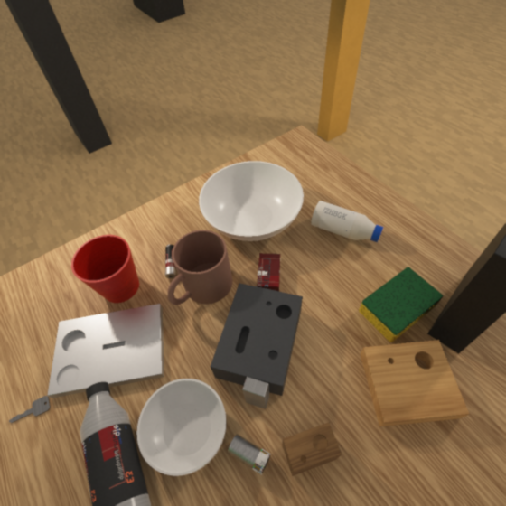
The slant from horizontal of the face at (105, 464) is 1 degree.
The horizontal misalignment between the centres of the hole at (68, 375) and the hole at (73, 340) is 5.6 centimeters.
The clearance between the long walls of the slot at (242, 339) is 1.3 centimeters.
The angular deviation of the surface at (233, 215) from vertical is 85 degrees.
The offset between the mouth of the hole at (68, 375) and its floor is 0.4 centimeters.
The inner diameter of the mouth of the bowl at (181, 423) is 10.9 centimeters.
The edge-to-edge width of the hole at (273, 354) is 1.3 centimeters.
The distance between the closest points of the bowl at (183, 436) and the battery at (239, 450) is 1.0 centimeters.
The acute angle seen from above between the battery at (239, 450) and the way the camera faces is 57 degrees.
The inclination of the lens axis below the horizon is 54 degrees.
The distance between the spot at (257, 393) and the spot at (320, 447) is 9.6 centimeters.
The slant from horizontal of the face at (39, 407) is 1 degree.
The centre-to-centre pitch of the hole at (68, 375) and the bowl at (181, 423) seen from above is 19.8 centimeters.
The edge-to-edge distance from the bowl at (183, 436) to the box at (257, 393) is 3.0 centimeters.
